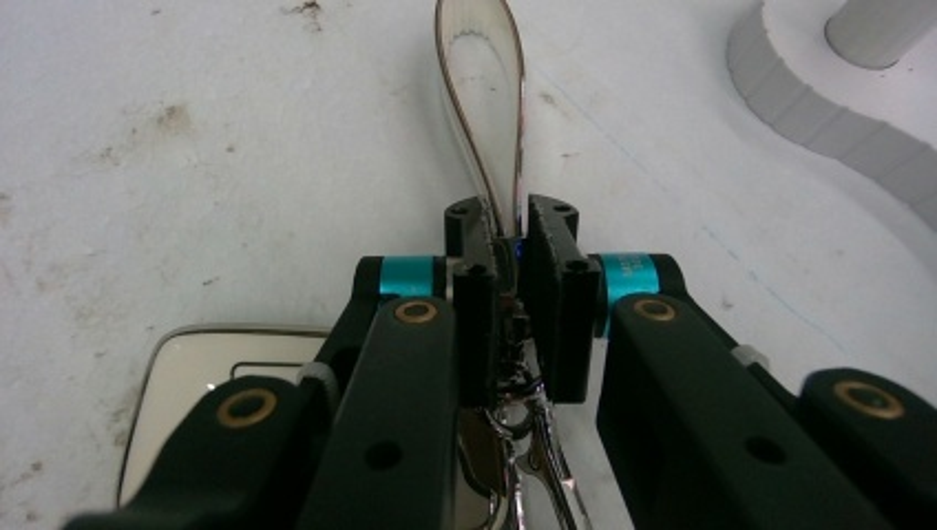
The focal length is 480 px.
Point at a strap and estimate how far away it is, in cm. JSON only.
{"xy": [478, 67], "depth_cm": 13.3}
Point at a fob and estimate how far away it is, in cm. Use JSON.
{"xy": [211, 365], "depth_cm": 9.6}
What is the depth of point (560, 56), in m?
0.14
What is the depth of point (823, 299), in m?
0.11
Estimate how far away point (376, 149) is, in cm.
12.1
